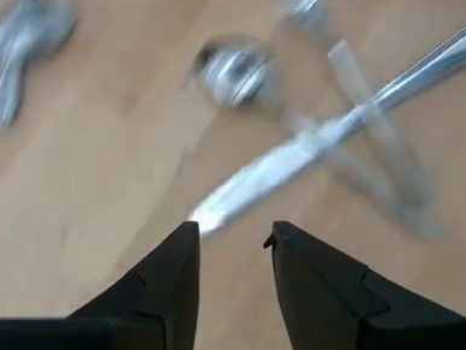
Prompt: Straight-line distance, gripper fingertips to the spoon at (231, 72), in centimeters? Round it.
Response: Roughly 15 cm.

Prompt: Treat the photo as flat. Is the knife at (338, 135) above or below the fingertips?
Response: In the photo, the knife at (338, 135) is above the fingertips.

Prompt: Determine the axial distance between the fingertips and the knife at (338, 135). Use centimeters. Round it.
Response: Around 12 cm forward.

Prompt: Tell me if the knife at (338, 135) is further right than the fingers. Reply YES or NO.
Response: YES.

